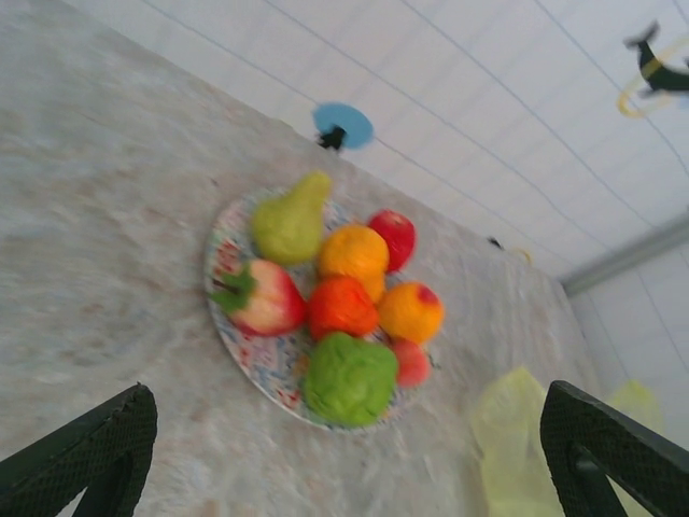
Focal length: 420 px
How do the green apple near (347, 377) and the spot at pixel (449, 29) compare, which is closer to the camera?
the green apple near (347, 377)
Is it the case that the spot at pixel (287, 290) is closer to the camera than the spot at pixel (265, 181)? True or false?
true
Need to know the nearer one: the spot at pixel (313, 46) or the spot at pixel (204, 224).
the spot at pixel (204, 224)
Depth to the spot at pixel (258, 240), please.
36 cm
